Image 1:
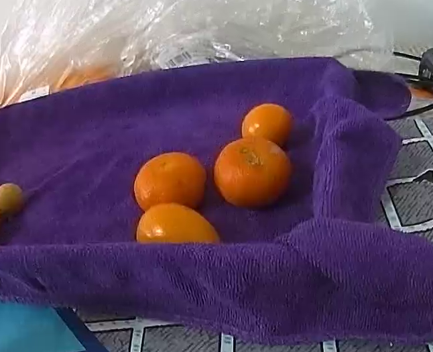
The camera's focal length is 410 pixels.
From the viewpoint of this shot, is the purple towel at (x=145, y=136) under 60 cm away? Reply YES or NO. YES
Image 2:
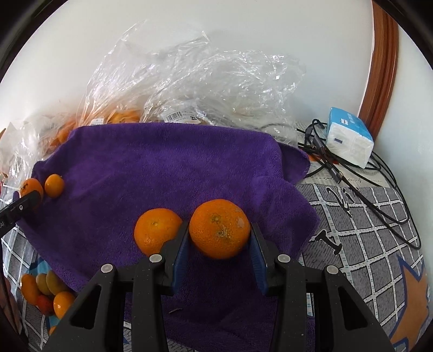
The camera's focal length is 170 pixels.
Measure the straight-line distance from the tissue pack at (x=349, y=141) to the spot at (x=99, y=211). around 36.5 cm
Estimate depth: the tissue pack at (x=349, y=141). around 20.8 cm
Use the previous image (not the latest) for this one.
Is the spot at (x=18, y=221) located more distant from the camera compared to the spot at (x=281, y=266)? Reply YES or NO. YES
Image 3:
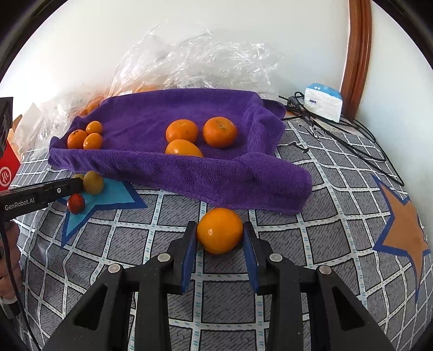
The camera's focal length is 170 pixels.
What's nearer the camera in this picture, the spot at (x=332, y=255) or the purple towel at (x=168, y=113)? the spot at (x=332, y=255)
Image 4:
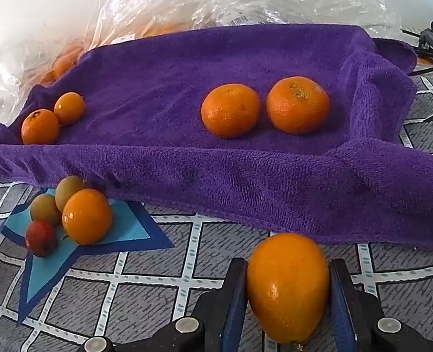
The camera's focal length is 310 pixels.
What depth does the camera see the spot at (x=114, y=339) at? around 12.8 cm
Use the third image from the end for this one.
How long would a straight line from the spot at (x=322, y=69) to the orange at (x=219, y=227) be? around 39.6 cm
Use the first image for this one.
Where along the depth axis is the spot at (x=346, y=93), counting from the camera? around 26.5 cm
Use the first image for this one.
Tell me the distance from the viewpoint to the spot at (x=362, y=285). around 13.8 cm
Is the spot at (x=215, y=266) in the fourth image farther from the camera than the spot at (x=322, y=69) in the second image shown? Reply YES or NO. NO
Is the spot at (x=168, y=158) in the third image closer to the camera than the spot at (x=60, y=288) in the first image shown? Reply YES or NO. YES
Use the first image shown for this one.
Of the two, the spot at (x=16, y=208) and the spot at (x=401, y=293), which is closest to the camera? the spot at (x=401, y=293)
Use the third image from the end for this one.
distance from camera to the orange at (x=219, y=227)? around 9.7 cm
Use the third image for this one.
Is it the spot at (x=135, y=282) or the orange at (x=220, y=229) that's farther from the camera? the orange at (x=220, y=229)
